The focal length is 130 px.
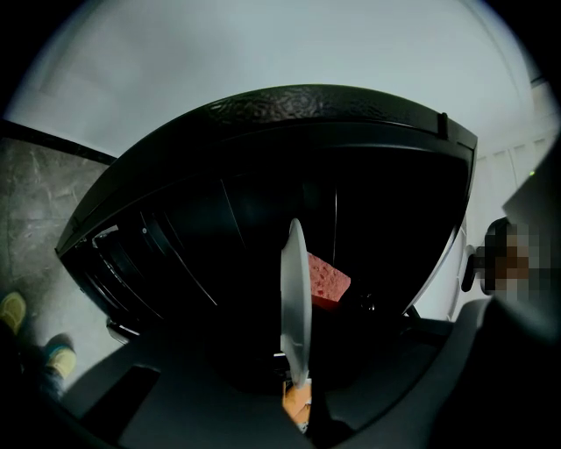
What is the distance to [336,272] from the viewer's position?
0.12 meters

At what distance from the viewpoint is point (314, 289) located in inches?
4.50

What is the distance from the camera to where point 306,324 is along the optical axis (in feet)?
0.21

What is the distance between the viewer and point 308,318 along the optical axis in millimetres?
67
